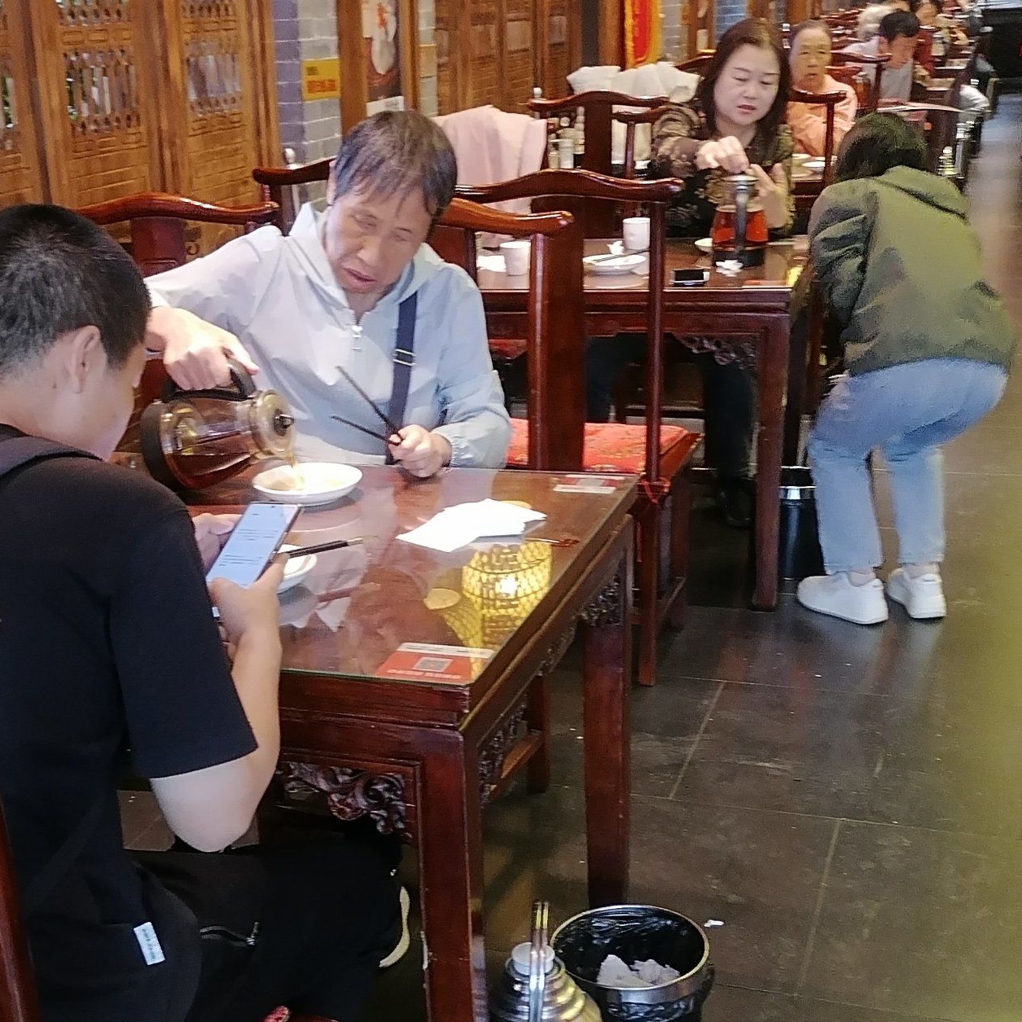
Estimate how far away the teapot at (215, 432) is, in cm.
235.4
